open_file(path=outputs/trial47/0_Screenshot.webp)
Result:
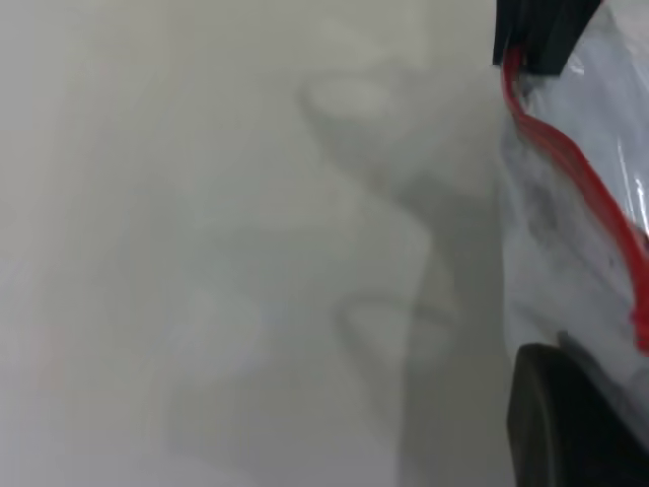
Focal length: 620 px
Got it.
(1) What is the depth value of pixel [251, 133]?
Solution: Somewhere near 34.4 cm.
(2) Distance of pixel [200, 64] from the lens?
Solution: 37.3 cm.
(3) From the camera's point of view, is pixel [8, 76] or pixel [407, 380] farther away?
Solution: I think pixel [8, 76].
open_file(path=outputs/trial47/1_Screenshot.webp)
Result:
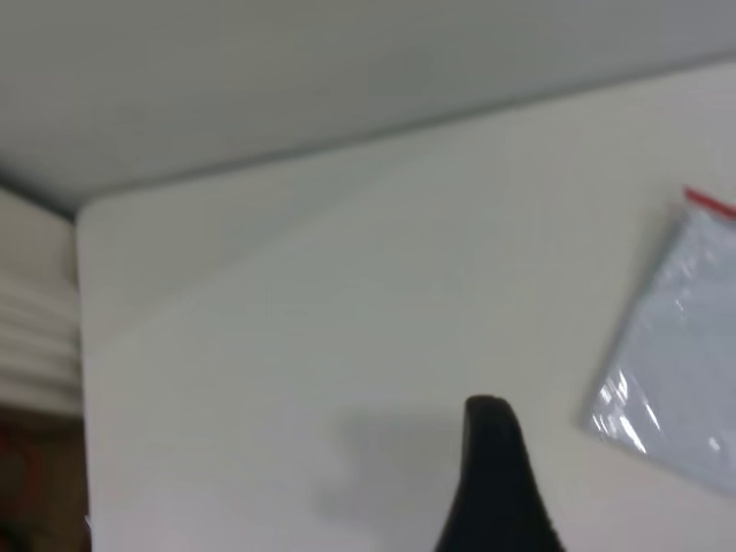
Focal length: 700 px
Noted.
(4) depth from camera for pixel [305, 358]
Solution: 65.7 cm or so.
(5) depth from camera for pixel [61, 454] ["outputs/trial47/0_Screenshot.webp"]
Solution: Roughly 24.9 cm from the viewpoint.
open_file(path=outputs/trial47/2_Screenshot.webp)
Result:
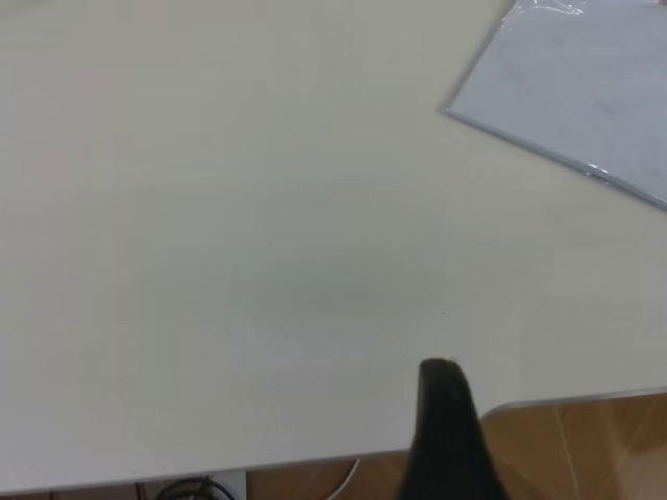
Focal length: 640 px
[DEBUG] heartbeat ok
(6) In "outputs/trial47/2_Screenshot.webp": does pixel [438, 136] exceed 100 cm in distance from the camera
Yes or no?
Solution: No
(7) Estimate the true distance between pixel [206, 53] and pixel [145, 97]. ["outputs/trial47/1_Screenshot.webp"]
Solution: Approximately 7.5 cm.
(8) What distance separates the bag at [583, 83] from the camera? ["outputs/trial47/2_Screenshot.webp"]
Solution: I'd estimate 57.8 cm.
